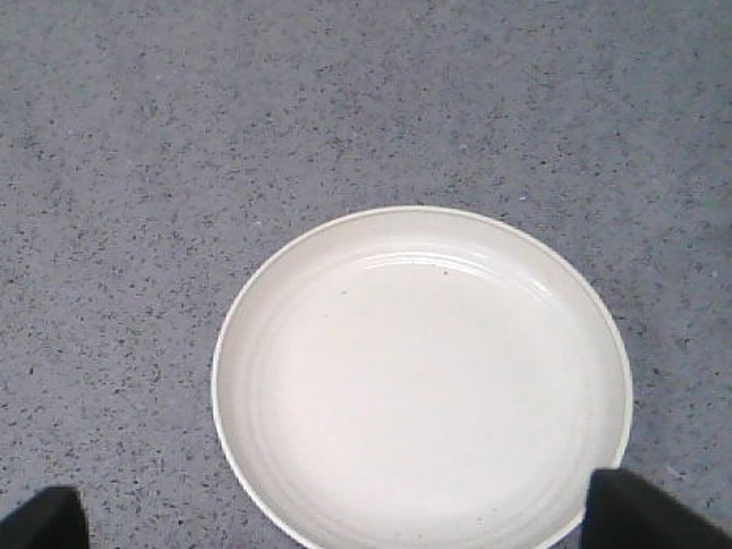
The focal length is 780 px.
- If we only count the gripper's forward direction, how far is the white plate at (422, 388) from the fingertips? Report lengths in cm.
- 25.0 centimetres
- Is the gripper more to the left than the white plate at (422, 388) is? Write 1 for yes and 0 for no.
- 1
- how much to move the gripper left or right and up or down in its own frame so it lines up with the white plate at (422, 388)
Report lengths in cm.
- right 5.1 centimetres and down 9.7 centimetres
